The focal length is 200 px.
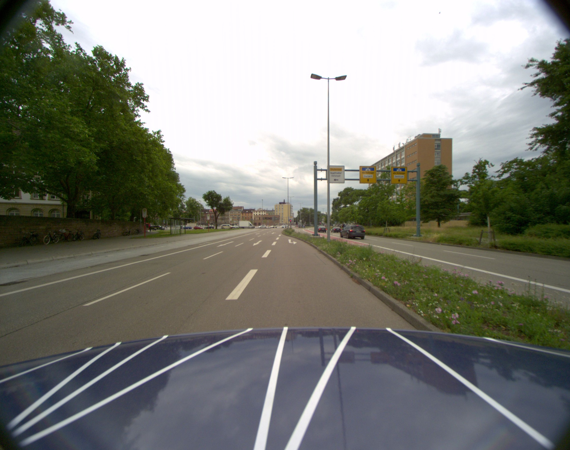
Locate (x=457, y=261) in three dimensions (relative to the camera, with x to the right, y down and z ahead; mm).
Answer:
(7805, 1557, 9118)

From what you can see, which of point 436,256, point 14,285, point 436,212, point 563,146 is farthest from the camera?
point 436,212

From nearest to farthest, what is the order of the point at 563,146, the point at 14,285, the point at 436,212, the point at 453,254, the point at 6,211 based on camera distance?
1. the point at 14,285
2. the point at 453,254
3. the point at 563,146
4. the point at 436,212
5. the point at 6,211

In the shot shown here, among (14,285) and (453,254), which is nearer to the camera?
(14,285)

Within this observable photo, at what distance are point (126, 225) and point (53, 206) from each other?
23809 millimetres

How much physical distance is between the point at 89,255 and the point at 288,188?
37283 millimetres

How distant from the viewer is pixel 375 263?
6.96m

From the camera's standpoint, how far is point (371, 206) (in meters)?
48.7

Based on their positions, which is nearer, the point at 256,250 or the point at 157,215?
the point at 256,250

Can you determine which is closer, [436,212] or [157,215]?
[436,212]

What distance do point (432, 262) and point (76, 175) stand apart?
1274 inches

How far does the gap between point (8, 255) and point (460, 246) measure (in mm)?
28720

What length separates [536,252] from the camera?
10.2 metres

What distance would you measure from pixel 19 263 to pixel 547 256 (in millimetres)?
24816

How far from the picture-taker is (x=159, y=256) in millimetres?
12389

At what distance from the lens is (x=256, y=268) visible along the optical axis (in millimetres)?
8004

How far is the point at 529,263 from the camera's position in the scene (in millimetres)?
8781

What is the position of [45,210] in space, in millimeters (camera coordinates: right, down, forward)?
(-47405, -3373, 39396)

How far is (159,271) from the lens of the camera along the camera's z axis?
8020 mm

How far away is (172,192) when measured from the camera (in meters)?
26.6

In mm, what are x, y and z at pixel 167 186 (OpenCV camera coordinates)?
(-15707, -5365, 26551)

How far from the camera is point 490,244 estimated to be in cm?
1256

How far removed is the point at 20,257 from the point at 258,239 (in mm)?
16791
